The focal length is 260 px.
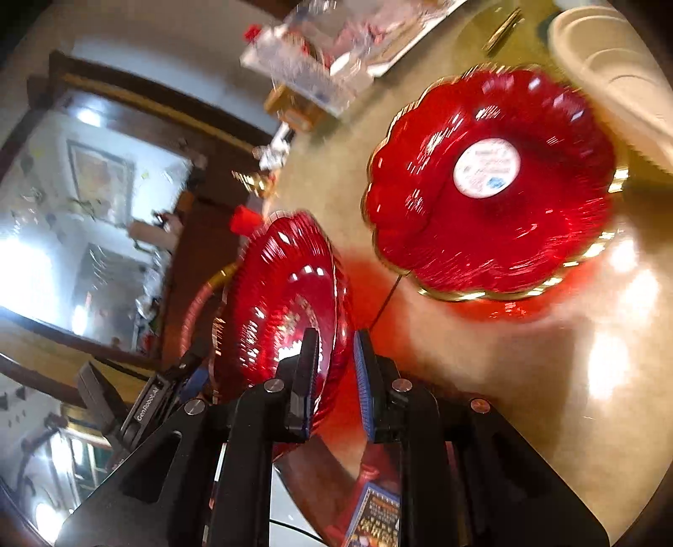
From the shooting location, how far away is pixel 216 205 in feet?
3.797

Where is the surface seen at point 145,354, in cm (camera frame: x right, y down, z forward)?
(-79.6, 33.8, 85.0)

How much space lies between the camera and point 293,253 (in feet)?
0.746

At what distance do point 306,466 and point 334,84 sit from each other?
428 mm

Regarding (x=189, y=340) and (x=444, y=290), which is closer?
(x=444, y=290)

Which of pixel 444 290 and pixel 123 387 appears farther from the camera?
pixel 123 387

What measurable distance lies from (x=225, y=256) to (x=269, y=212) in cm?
77.9

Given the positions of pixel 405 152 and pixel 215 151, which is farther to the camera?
pixel 215 151

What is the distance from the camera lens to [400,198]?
15.7 cm

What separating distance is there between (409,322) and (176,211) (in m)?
1.232

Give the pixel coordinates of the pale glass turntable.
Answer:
[468, 43]

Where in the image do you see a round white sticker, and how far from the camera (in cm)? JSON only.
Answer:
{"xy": [487, 167], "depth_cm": 12.3}

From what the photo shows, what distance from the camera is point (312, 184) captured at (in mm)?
347

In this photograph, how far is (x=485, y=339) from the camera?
13.4cm

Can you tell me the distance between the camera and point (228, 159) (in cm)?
126.3

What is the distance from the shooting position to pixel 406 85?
251mm

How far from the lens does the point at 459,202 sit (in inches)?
5.43

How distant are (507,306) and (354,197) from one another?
0.192 meters

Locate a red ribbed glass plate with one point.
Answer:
(286,303)

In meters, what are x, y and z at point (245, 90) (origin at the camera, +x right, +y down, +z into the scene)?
(-0.578, -1.216, 1.321)
